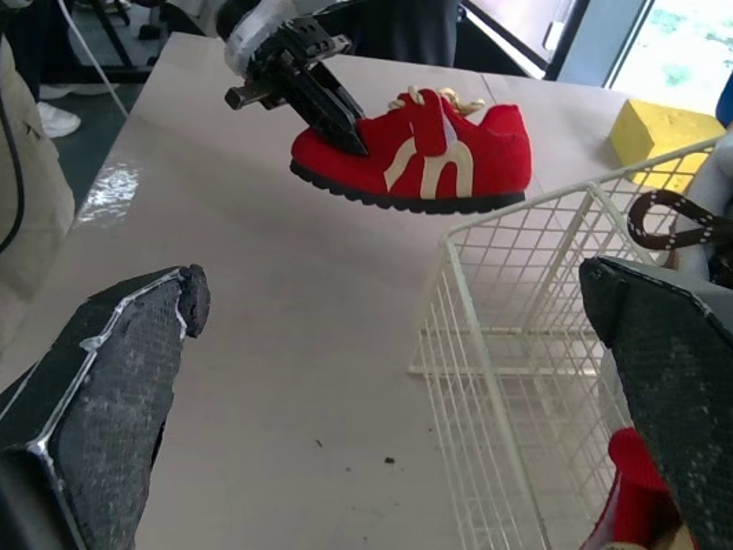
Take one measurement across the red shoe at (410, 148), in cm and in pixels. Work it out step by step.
Real size ≈ 14.8 cm
Edge pixels: (298, 136), (529, 162)
Size in the image = √((529 - 298)² + (162 - 136)²) = 232 px
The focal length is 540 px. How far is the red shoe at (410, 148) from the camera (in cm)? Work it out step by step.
Distance from the camera = focal length · real size / size in the image = 540 · 14.8 / 232 = 34.4 cm
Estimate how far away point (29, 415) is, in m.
0.060
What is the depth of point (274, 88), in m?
0.354
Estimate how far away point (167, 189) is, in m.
0.414
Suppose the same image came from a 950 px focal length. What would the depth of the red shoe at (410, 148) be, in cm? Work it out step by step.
Distance from the camera = focal length · real size / size in the image = 950 · 14.8 / 232 = 60.6 cm
